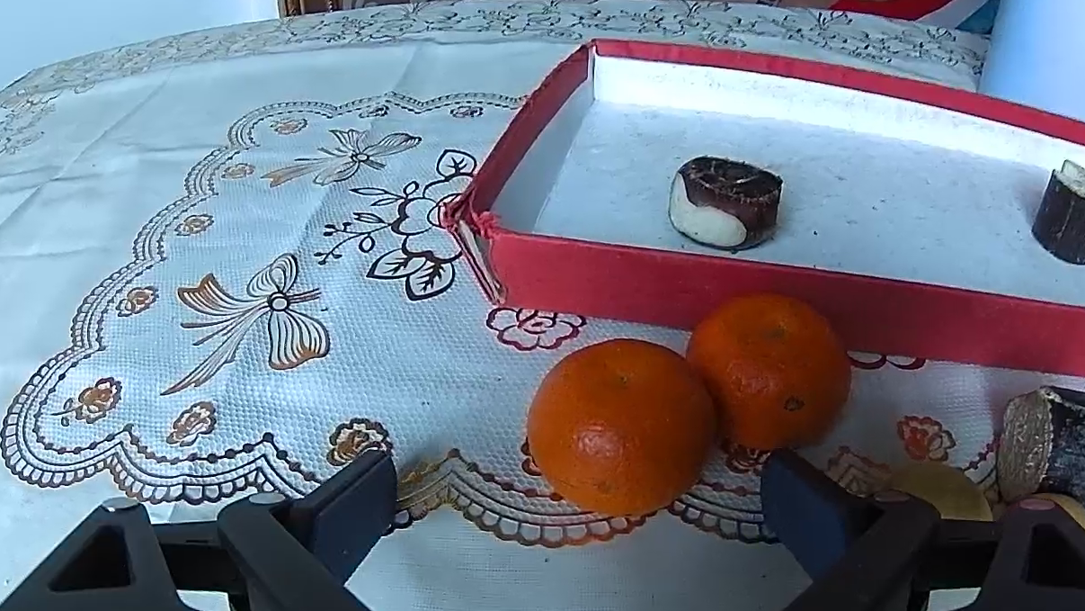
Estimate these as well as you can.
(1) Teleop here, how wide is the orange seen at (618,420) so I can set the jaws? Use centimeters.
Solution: roughly 4.3cm
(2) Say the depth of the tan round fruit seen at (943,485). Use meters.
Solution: Looks like 0.136m.
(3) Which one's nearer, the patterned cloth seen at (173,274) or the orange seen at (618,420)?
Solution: I'd say the orange.
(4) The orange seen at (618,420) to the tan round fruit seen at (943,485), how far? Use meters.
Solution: About 0.078m.
